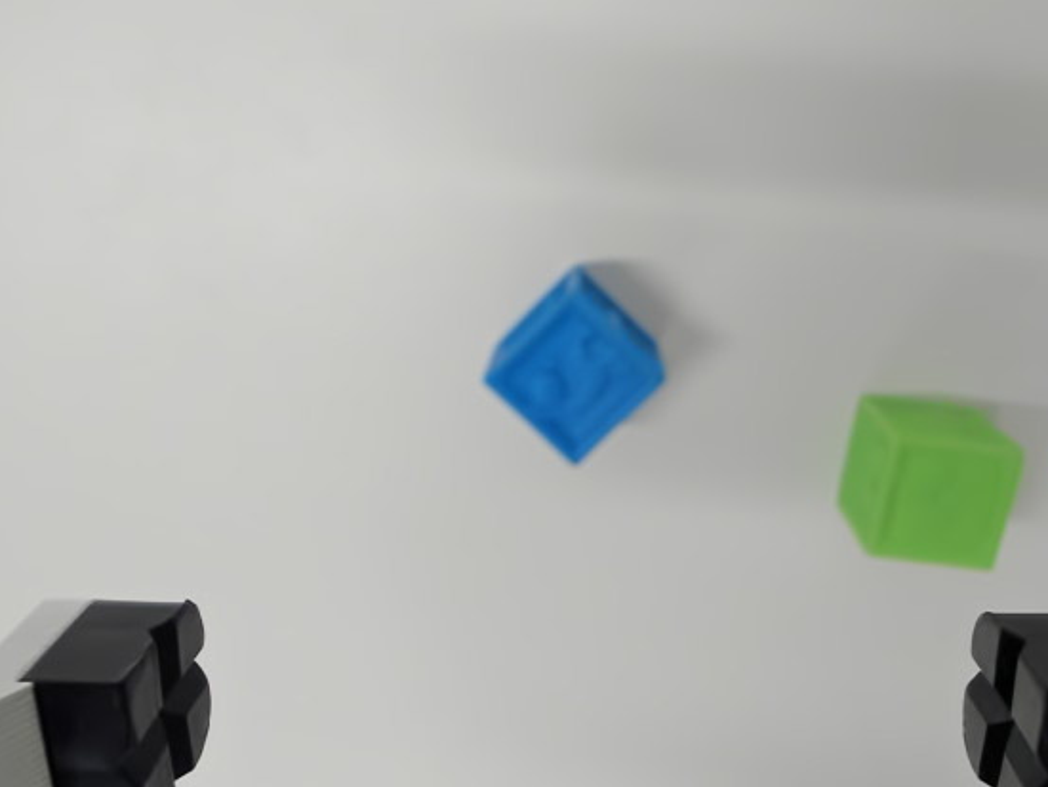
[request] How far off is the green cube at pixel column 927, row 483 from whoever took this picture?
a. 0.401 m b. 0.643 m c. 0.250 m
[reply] a
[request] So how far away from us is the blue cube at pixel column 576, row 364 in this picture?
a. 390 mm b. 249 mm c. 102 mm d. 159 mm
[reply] a
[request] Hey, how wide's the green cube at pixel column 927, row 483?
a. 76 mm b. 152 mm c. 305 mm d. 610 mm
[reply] a
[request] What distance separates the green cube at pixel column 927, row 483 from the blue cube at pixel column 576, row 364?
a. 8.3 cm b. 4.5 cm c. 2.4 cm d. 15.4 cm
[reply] d
